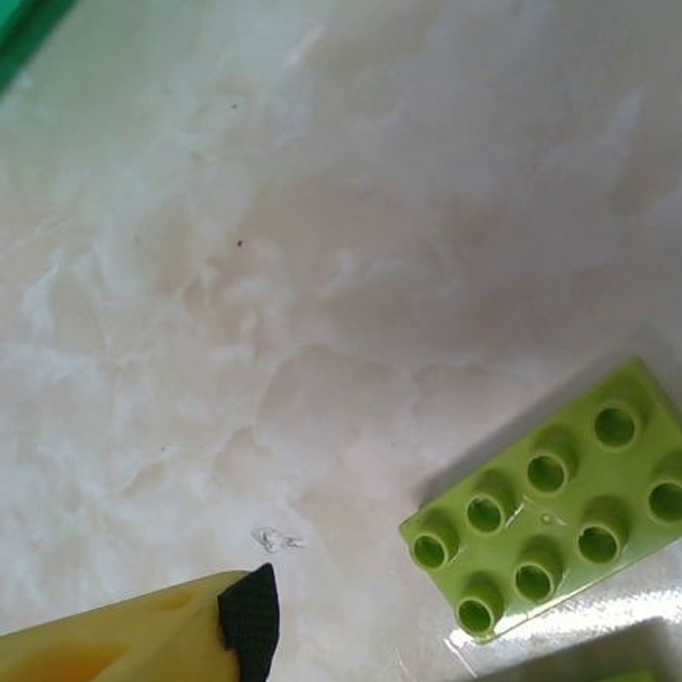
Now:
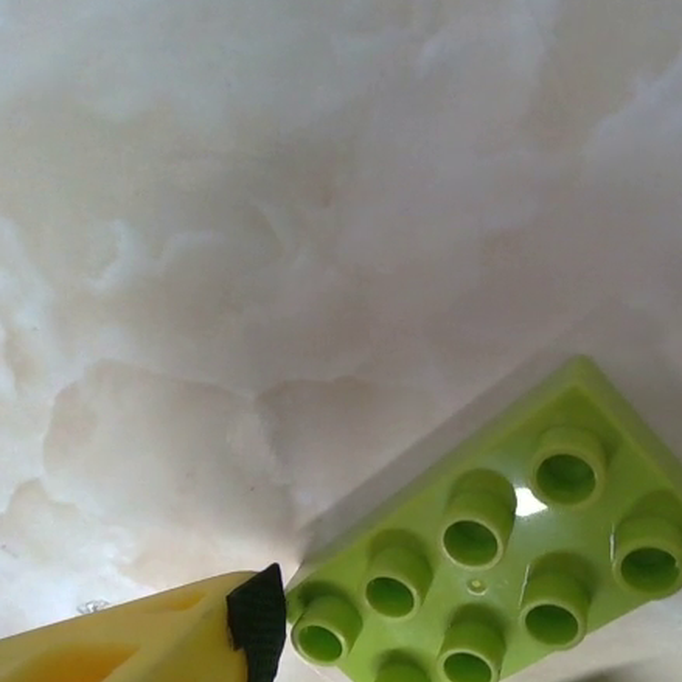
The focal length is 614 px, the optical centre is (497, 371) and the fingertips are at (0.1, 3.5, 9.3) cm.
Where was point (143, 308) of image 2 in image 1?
[348, 309]
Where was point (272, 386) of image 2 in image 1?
[422, 368]
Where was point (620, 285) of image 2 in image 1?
[665, 309]
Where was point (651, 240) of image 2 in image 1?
out of view
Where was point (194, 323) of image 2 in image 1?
[378, 321]
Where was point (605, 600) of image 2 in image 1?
[639, 537]
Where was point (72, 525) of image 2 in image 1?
[265, 465]
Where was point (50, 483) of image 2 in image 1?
[257, 431]
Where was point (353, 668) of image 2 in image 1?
[448, 582]
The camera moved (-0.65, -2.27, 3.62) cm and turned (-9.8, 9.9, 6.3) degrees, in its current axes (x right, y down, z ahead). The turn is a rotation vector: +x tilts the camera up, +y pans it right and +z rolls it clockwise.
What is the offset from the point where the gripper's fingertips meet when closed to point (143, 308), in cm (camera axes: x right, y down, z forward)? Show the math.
Match in image 1: (348, 309)
Lens distortion: small
Without the rotation = (348, 309) rotated by (9.8, -9.9, -6.3) degrees = (210, 217)
Disparity in y = 217 − 308 = -91 px
Pixels from centre = 217 − 371 = -154 px
Depth = (focal length × move down − pixels from centre × move ahead) / disparity = (614 × (-2.27) − (-154) × 3.62) / (-91) = (-1393.78 − (-557.48)) / (-91) = -836.3 / (-91) = 9.2 cm
Right of the camera = (x − centre x) × depth / focal length = (143 − 497) × 9.2 / 614 = -5.3 cm
Down from the camera = (y − centre y) × depth / focal length = (308 − 371) × 9.2 / 614 = -0.9 cm
Offset = (right, down, depth) − fingertips = (-5.3, -0.9, 9.2) − (0.1, 3.5, 9.3) = (-5.4, -4.4, -0.1) cm
Would the fingertips close on that exact spot? no
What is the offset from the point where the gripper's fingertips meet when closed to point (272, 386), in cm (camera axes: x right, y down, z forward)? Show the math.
Match in image 1: (422, 368)
Lens distortion: small
Without the rotation = (422, 368) rotated by (9.8, -9.9, -6.3) degrees = (303, 275)
Disparity in y = 275 − 386 = -111 px
Pixels from centre = 275 − 371 = -96 px
Depth = (focal length × move down − pixels from centre × move ahead) / disparity = (614 × (-2.27) − (-96) × 3.62) / (-111) = (-1393.78 − (-347.52)) / (-111) = -1046.26 / (-111) = 9.4 cm
Right of the camera = (x − centre x) × depth / focal length = (272 − 497) × 9.4 / 614 = -3.4 cm
Down from the camera = (y − centre y) × depth / focal length = (386 − 371) × 9.4 / 614 = 0.2 cm
Offset = (right, down, depth) − fingertips = (-3.4, 0.2, 9.4) − (0.1, 3.5, 9.3) = (-3.5, -3.3, 0.1) cm
Would the fingertips close on that exact spot? no
